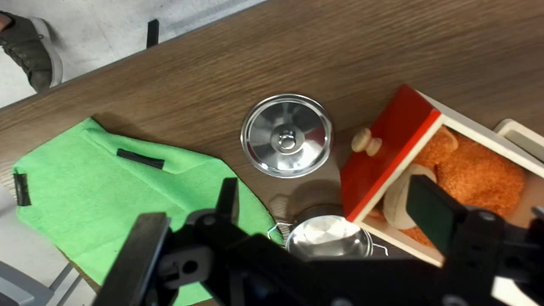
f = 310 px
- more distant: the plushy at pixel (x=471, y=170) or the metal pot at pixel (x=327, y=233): The metal pot.
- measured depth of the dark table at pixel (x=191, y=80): 31.5 cm.
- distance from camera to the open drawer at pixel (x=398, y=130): 25.4 cm.
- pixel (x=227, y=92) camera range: 31.8 cm.
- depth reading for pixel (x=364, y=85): 30.4 cm.
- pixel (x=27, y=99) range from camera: 33.8 cm.
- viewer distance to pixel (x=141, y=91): 32.5 cm.
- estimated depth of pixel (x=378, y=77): 30.0 cm.
